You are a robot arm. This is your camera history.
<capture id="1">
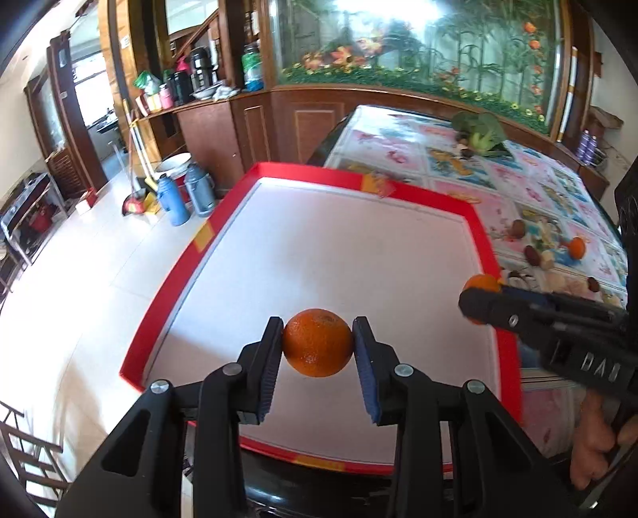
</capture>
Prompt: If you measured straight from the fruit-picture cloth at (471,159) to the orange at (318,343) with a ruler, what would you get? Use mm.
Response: 484 mm

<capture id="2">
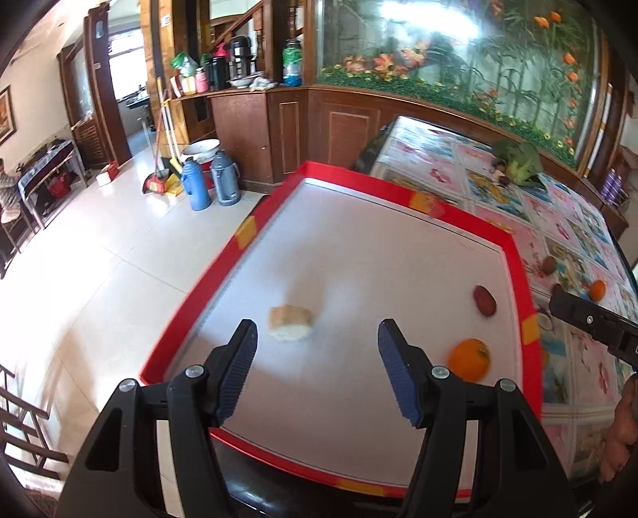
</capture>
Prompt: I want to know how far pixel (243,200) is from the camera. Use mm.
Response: 1574 mm

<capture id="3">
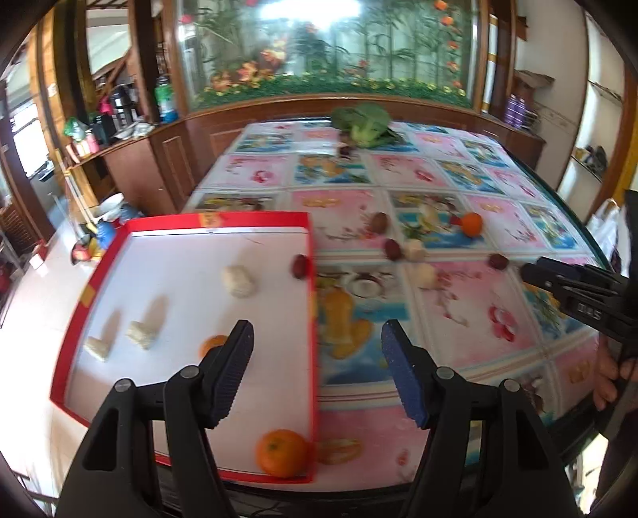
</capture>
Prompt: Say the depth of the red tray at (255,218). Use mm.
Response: 278 mm

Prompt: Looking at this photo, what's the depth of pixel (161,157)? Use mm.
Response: 1121 mm

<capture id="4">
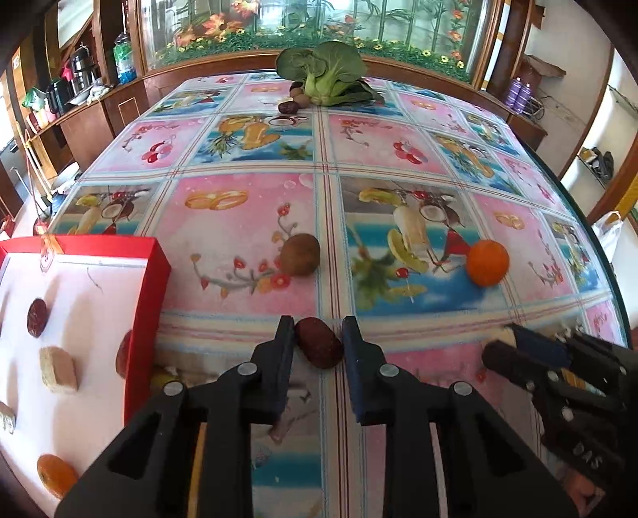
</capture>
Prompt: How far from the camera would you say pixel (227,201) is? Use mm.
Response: 177 mm

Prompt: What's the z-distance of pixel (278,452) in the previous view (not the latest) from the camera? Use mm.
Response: 112 mm

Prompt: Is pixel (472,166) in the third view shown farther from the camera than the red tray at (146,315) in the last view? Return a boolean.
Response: true

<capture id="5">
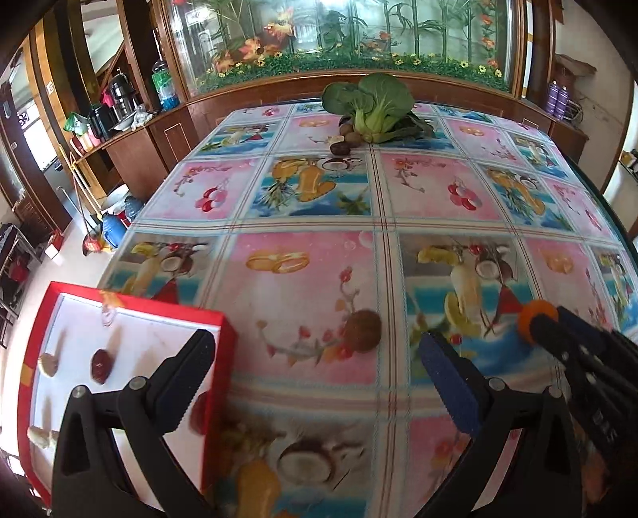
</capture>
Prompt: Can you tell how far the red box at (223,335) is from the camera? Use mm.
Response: 137 mm

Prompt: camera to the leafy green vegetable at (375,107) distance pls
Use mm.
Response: 273 mm

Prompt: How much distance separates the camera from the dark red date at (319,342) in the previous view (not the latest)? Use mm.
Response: 110 mm

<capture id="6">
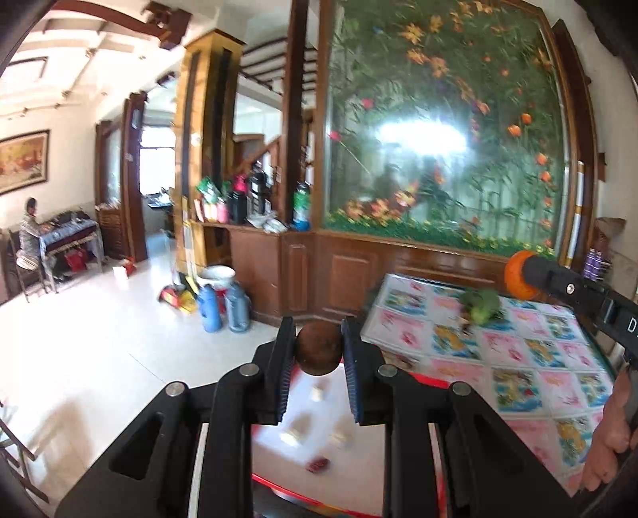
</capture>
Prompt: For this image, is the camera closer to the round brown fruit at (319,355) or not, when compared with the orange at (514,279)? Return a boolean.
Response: true

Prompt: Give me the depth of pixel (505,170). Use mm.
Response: 1105 mm

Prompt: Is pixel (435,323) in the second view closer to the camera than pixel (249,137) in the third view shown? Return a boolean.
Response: true

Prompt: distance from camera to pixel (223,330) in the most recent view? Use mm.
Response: 1671 mm

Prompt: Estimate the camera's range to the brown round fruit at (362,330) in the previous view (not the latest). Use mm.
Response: 137 mm

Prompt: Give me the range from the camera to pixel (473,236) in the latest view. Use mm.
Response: 1311 mm

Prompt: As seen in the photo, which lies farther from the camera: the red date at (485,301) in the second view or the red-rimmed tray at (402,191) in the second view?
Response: the red-rimmed tray

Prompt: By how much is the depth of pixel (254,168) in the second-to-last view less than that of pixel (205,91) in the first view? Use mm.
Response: 736 mm

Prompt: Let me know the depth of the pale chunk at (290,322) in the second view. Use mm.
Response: 145 mm

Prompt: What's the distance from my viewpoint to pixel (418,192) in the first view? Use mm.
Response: 248 mm

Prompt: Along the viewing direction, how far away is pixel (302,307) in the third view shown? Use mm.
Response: 219 mm

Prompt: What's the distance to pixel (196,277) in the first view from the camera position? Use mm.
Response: 190 mm

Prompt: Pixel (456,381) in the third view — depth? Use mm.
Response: 65 mm

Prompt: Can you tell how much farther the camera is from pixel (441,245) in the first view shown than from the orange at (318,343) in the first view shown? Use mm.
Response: 124 mm

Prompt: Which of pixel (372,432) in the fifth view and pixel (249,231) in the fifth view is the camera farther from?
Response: pixel (249,231) in the fifth view

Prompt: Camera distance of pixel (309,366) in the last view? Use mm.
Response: 100 mm

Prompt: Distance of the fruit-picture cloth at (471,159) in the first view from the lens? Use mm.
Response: 387 mm

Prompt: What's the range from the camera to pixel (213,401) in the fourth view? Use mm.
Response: 61 mm

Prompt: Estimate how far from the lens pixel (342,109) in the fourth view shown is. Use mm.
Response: 301 mm

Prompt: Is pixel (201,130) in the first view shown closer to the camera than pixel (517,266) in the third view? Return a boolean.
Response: false

